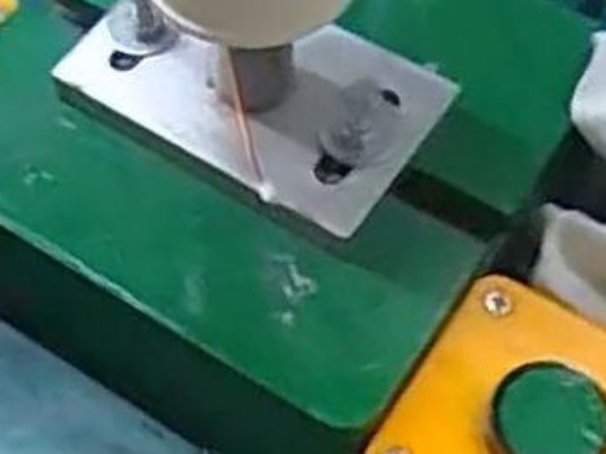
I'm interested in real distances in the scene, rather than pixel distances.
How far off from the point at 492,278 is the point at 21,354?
0.14m

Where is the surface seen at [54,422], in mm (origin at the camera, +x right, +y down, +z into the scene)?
(-75, 59, 372)

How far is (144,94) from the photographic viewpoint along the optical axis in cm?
35.2

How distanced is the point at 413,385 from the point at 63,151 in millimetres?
118

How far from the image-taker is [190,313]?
0.32m

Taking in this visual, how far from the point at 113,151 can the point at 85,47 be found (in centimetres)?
3.4

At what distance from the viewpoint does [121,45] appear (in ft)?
1.17

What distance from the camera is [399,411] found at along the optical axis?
12.49 inches

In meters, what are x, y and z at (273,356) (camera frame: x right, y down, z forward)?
(-0.008, 0.033, 0.318)

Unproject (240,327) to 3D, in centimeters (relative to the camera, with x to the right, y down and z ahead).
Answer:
(-1.6, 2.6, 32.1)

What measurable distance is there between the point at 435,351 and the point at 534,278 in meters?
0.04

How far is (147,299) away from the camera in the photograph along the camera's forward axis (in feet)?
1.07

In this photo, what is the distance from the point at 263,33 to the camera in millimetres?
297

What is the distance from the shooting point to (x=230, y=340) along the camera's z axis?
0.32 meters

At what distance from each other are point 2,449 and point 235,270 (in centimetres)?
10.0

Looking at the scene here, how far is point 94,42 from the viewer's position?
0.36 m

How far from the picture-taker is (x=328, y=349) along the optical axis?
32.0cm
